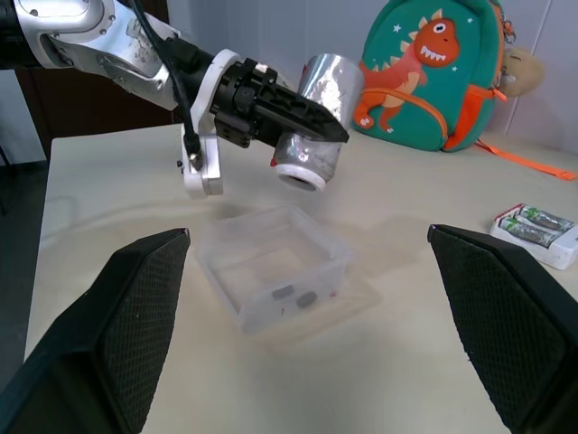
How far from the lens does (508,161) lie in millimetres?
562

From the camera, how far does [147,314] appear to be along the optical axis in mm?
73

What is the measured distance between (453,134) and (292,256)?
388mm

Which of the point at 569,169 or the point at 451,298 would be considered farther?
the point at 569,169

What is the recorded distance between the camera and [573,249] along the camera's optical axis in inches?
13.15

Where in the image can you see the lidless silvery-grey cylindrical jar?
(332, 85)

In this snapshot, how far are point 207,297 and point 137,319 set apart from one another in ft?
0.771

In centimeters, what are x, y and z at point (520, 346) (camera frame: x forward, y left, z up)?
(6.5, -4.4, -2.4)

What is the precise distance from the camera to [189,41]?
0.912 ft

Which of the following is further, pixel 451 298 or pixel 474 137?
pixel 474 137

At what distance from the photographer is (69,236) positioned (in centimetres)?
36.8

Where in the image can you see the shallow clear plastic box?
[272, 270]

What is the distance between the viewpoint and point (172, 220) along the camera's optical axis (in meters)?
0.401

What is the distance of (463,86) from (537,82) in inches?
4.54

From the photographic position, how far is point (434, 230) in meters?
0.100

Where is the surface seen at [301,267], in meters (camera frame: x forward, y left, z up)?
(0.334, -0.017, -0.047)

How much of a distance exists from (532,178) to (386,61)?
0.304m

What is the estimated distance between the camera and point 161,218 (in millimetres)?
404

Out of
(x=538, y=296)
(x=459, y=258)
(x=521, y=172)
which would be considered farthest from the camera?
(x=521, y=172)
